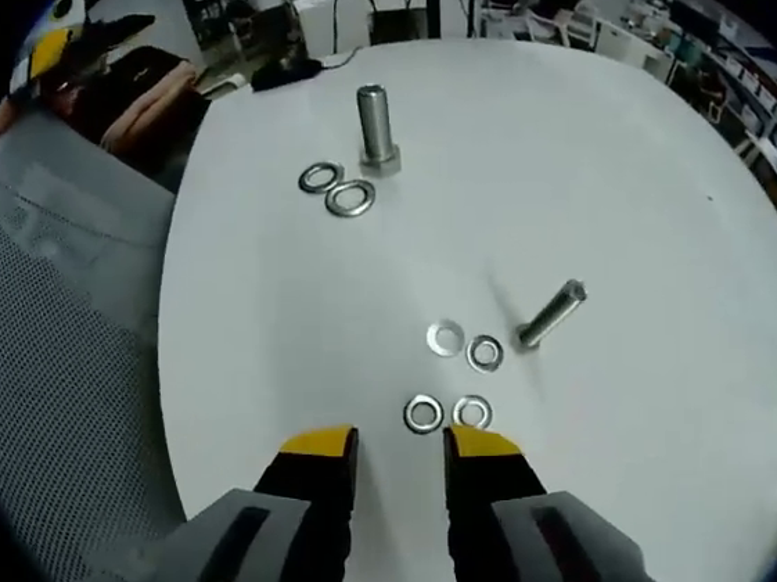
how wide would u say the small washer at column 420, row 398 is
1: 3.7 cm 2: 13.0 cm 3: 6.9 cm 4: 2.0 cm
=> 4
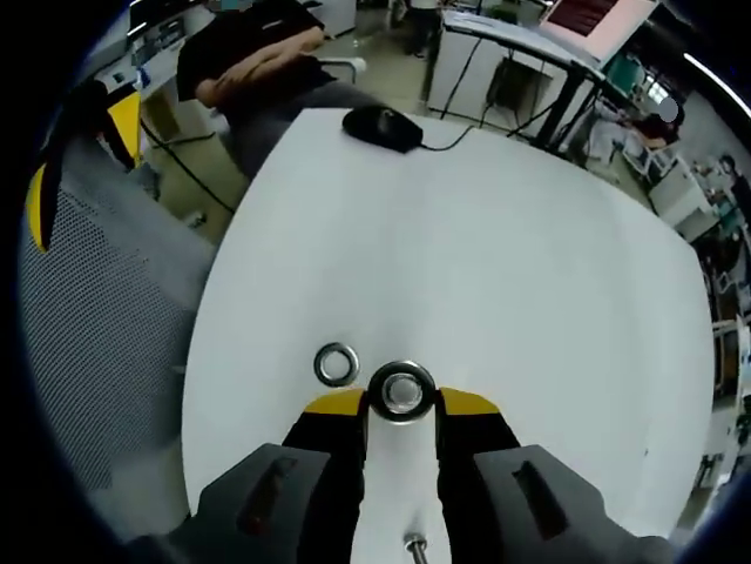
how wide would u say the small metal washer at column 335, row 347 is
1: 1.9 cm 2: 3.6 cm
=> 2
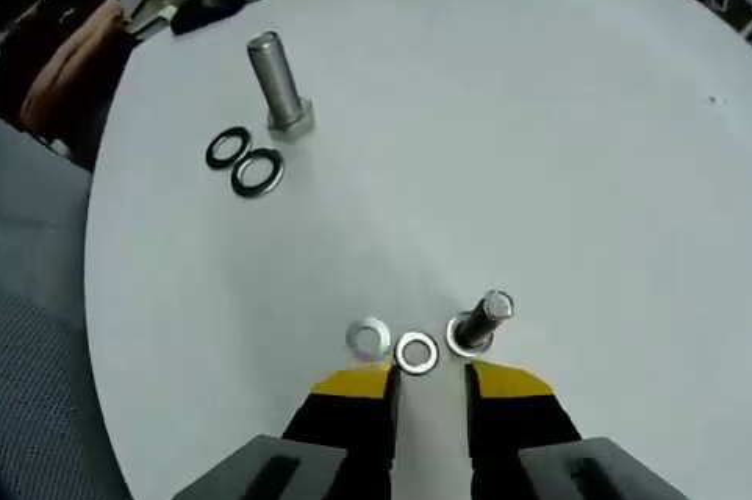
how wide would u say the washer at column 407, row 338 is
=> 1.9 cm
